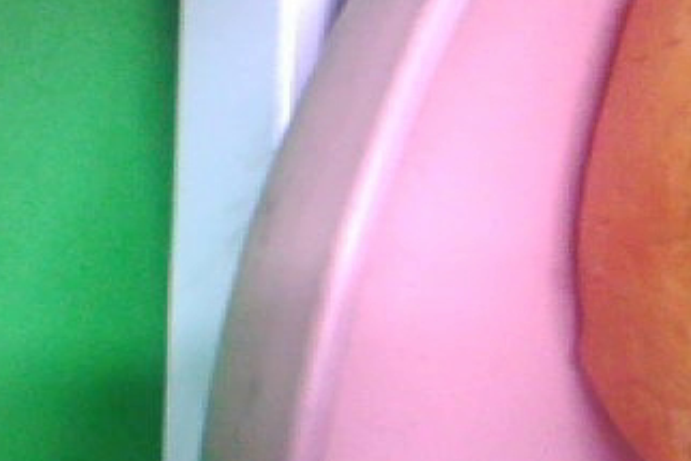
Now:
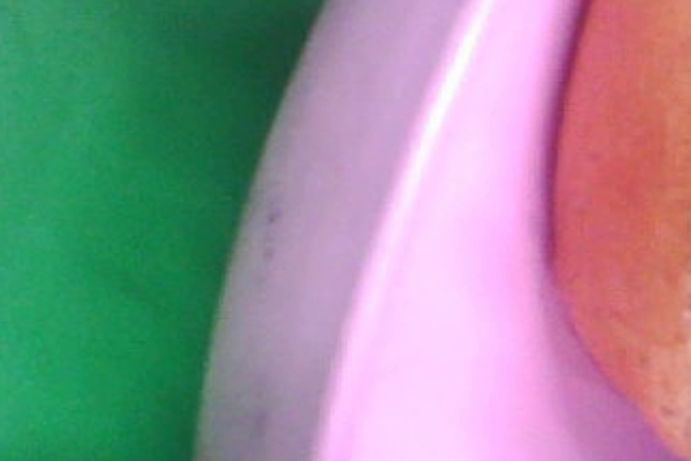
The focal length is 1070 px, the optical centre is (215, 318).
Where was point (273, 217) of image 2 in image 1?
moved
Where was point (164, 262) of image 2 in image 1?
[7, 450]
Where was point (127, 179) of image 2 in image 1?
out of view
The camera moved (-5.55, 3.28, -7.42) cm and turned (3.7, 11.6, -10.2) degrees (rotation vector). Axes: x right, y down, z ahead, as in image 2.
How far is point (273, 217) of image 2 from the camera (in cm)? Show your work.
Same point in image 1: it moved, so can't triangulate
Estimated depth ≈ 9.1 cm
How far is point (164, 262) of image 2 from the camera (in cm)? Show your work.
Same point in image 1: (7, 450)
Lens distortion: small
With the camera's turn undone = (7, 450) rotated by (-3.7, -11.6, 10.2) degrees = (-261, 469)
Disparity in x = -261 - 164 = -425 px
Pixels from centre = -261 - 215 = -476 px
Depth = (focal length * move right - pixels from centre * move ahead) / disparity = (1070 * (-5.55) - (-476) * (-7.42)) / (-425) = (-5938.5 - 3531.92) / (-425) = -9470.42 / (-425) = 22.3 cm
